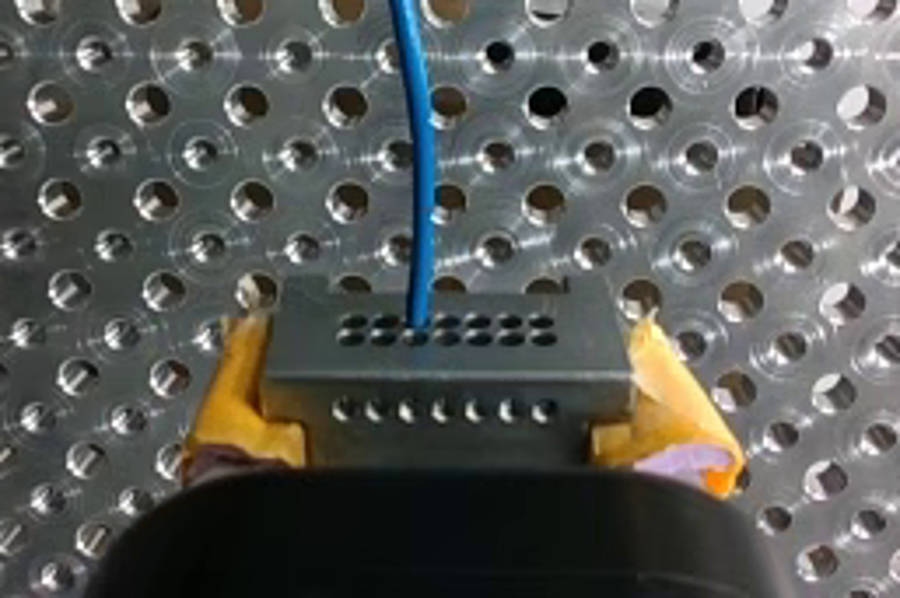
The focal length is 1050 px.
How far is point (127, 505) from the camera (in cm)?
23.9
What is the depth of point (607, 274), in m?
0.217
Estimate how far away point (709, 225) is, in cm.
21.2
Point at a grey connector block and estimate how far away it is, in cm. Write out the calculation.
Pixel: (485, 389)
Edges: (264, 371), (632, 380)
Apparent span = √((632 - 264)² + (380 - 371)²) = 368 px
Real span ≈ 4.3 cm
Depth = focal length · real span / apparent span = 1050 · 4.3 / 368 = 12.3 cm
